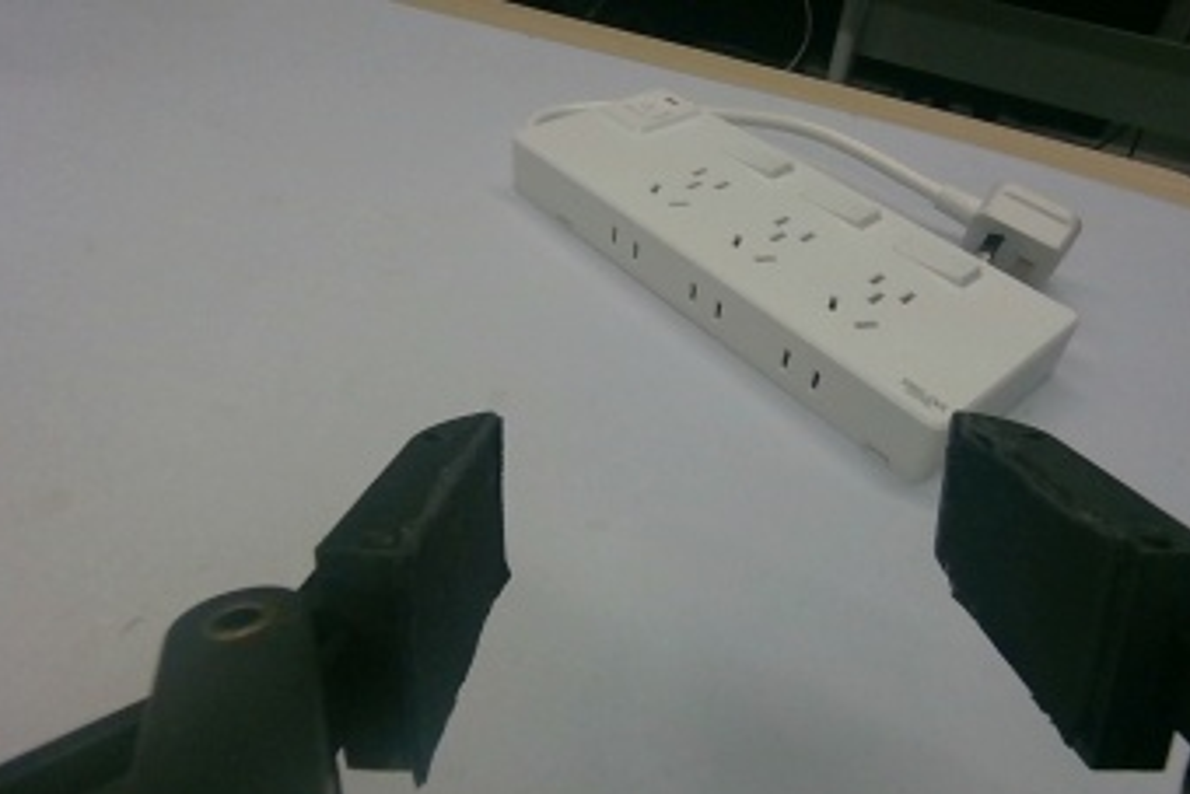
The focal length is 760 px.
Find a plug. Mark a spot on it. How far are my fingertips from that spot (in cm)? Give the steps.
Where the fingertips would meet: at (713, 463), depth ≈ 11.2 cm
Plug: at (1023, 229), depth ≈ 28.3 cm
Forward = object depth − fingertip depth = 28.3 − 11.2 = 17.1 cm
Right of the fingertips ≈ 13.0 cm
Down from the fingertips ≈ -7.8 cm
Total distance = √(forward² + right² + down²) = √(17.1² + 13.0² + (-7.8)²) = 22.9 cm
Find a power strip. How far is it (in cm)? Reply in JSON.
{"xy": [887, 327], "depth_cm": 24.3}
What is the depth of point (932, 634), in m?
0.20
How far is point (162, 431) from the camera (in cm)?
22.3
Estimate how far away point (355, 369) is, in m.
0.25
